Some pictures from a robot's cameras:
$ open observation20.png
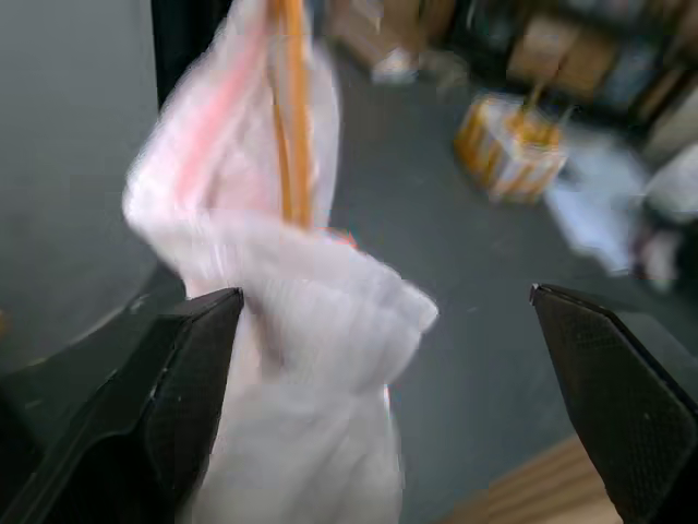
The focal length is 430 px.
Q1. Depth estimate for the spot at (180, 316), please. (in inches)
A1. Around 3.1 in.

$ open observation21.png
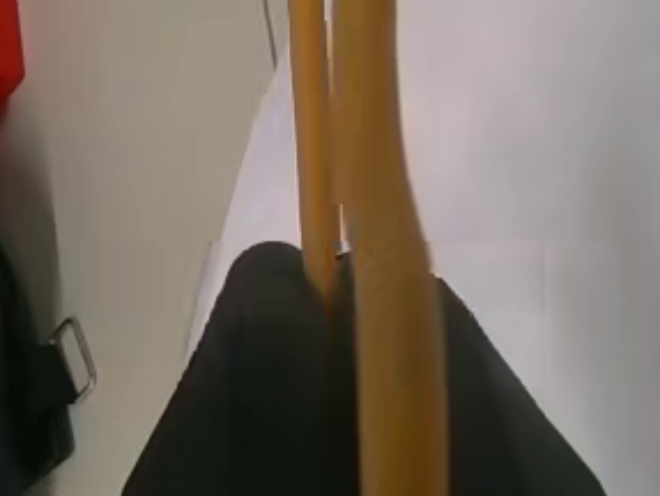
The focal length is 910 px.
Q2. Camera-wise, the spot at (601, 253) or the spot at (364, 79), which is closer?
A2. The spot at (364, 79) is nearer.

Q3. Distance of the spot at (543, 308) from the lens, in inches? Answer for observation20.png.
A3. It's 4.1 in away.

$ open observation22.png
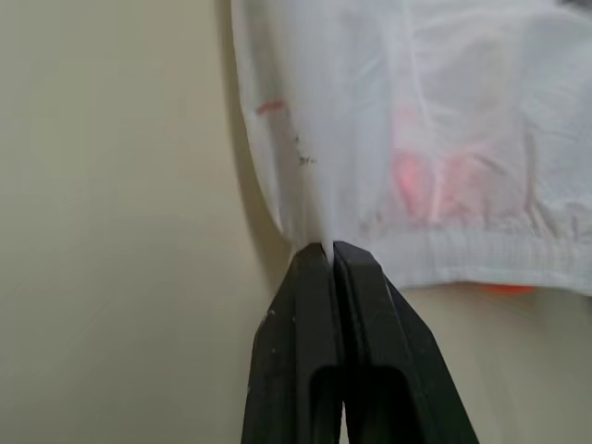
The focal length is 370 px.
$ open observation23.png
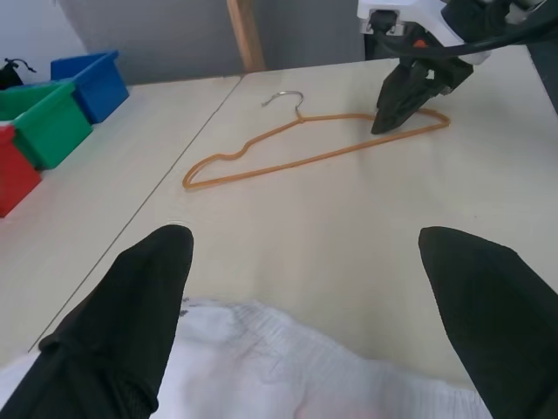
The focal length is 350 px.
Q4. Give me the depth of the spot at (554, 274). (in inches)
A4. It's 8.1 in away.

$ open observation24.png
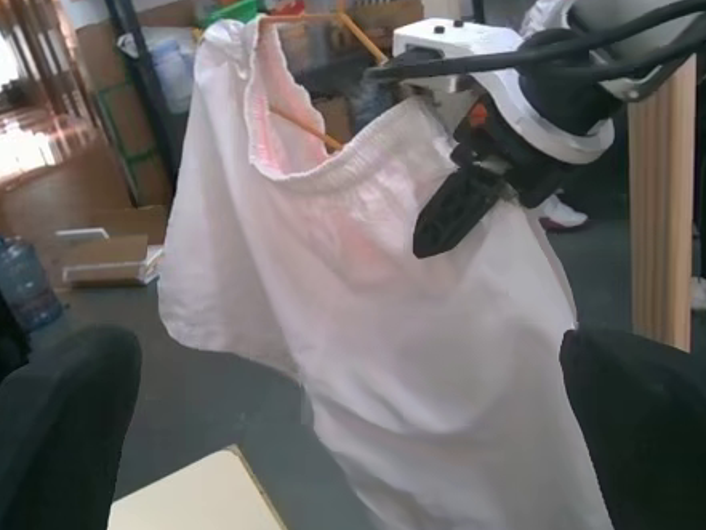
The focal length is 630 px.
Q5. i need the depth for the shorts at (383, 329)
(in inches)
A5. I'd say 17.7 in.

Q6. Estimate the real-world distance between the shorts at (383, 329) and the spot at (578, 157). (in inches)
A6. It comes to 7.4 in.

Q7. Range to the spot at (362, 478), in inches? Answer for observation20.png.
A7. The camera is 4.2 in from the spot at (362, 478).

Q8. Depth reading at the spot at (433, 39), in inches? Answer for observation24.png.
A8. Depth: 12.8 in.

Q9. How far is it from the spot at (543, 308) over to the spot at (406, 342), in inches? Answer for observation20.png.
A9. I'd say 1.4 in.

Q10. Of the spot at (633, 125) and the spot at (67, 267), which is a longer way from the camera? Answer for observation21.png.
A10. That would be the spot at (67, 267).

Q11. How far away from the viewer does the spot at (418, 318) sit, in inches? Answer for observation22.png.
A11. Around 2.7 in.

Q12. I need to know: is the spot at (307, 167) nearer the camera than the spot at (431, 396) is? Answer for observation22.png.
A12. no

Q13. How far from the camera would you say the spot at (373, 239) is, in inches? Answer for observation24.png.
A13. Approximately 16.4 in.

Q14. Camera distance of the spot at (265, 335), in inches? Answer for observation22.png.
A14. It's about 2.6 in away.

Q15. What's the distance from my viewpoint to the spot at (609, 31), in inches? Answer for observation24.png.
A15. Maybe 10.8 in.

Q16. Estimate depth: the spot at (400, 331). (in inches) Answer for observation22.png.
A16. The spot at (400, 331) sits about 2.4 in away.

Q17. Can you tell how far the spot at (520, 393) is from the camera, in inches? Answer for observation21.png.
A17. I'd say 2.7 in.

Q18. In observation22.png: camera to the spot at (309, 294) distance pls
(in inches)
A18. The depth is 2.7 in.

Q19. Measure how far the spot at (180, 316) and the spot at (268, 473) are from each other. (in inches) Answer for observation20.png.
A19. roughly 1.8 in

